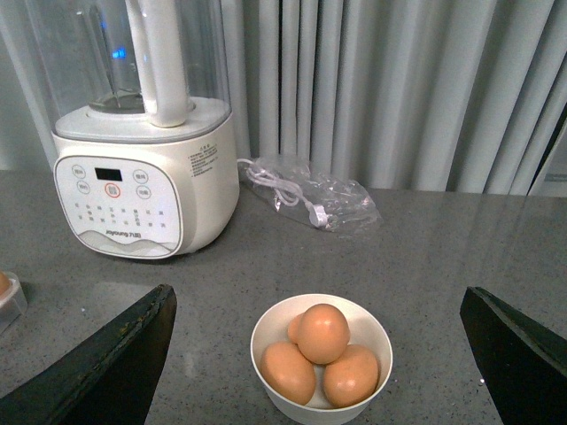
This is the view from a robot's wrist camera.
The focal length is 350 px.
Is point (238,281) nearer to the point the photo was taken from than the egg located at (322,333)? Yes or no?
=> no
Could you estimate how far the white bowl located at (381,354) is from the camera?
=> around 30.1 centimetres
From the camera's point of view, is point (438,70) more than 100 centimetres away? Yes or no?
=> no
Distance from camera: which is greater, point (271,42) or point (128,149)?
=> point (271,42)
